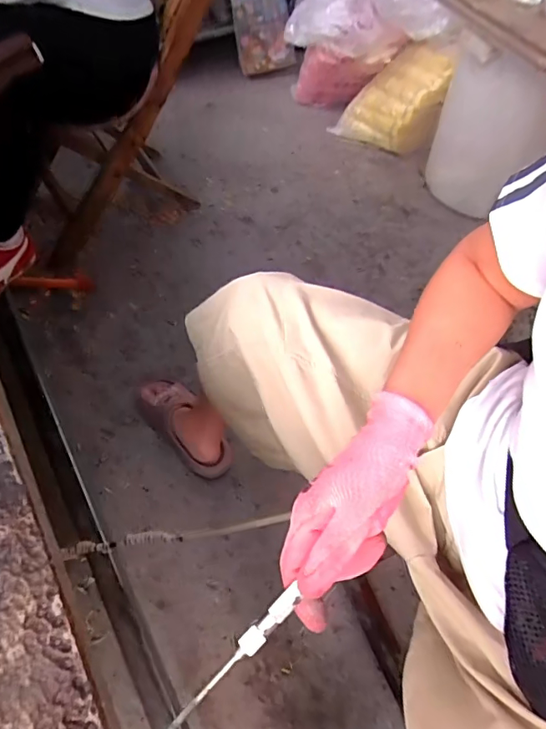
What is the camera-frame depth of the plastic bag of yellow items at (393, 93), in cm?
142.6
